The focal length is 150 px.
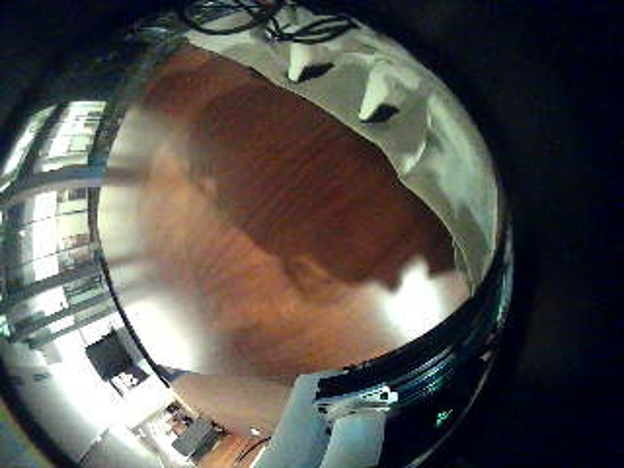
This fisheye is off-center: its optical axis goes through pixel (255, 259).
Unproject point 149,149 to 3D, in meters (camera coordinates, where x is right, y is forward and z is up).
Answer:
(-0.139, 0.136, 0.147)

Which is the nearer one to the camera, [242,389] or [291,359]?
[291,359]

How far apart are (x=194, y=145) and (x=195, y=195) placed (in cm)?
4.9

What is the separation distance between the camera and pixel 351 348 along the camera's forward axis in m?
0.082

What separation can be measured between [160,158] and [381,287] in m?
0.232

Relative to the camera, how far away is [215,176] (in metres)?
0.101

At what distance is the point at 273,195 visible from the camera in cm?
8.5

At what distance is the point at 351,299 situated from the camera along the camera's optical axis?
0.077m

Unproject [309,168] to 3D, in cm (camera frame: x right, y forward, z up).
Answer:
(3.2, 7.2, 5.2)

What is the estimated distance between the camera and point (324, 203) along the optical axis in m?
0.074

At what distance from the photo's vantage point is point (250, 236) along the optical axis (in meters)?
0.099

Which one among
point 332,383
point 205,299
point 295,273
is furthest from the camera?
point 332,383

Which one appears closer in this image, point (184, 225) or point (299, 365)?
point (299, 365)

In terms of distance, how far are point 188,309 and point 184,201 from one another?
0.118m

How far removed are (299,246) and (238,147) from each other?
0.266 ft

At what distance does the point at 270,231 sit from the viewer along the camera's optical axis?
9.2 centimetres

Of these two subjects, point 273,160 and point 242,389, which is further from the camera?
point 242,389

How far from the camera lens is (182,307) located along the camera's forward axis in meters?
0.163

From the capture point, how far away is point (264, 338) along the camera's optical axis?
0.115 metres

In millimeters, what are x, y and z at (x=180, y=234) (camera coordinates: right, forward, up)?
(-72, 133, 24)

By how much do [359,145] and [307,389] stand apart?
3.695 feet

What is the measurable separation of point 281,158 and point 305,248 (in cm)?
5.7

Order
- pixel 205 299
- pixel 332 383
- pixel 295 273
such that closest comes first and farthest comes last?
pixel 295 273 < pixel 205 299 < pixel 332 383
